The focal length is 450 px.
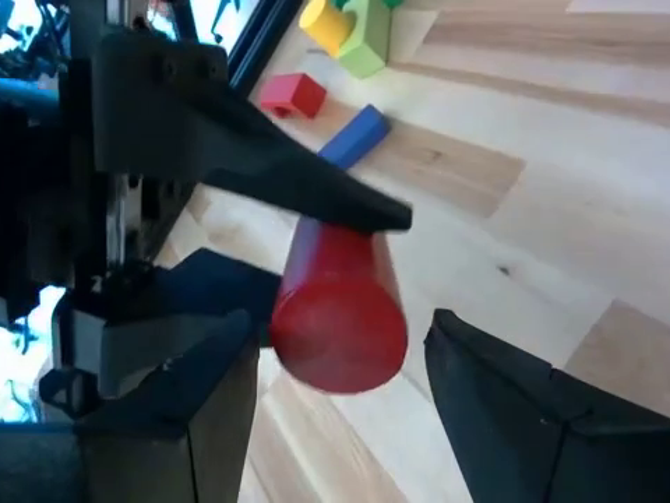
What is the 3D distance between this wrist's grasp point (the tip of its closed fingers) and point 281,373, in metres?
0.222

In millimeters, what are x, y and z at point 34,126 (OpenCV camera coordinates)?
(-75, -31, 107)

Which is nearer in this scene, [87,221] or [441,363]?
[441,363]

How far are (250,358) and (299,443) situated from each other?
21.9cm

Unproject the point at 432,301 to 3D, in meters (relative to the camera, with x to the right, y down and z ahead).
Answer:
(0.053, 0.028, 0.257)

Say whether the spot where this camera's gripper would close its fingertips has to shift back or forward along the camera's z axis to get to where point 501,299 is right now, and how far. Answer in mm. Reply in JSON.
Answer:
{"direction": "forward", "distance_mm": 121}

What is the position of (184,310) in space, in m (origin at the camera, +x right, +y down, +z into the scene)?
(-0.043, 0.017, 0.126)

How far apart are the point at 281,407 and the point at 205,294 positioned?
0.638ft

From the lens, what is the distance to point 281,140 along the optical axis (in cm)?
11.8

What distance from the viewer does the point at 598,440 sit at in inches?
2.17

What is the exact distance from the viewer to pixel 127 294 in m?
0.132

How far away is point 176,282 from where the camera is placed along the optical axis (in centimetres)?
14.0

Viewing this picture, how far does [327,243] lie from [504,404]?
51 mm

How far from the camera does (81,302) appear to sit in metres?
0.125

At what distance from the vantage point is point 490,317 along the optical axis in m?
0.231

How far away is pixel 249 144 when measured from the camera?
0.107 metres

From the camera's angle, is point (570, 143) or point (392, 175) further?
point (392, 175)

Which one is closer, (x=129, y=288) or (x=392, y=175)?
(x=129, y=288)

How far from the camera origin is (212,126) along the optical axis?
105 millimetres

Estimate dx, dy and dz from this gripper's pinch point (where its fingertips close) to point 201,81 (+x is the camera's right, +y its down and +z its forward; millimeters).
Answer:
(-37, -66, 9)

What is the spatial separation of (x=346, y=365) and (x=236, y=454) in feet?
0.095

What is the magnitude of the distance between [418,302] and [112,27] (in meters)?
0.205

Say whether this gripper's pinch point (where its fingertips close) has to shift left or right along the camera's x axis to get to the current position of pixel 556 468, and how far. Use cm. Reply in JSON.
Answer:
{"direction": "right", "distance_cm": 2.8}

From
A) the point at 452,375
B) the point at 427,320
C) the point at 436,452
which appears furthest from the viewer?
the point at 427,320

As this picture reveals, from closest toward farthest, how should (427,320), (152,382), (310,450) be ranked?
(152,382) → (427,320) → (310,450)

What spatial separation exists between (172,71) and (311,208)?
0.153ft

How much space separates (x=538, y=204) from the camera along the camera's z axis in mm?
236
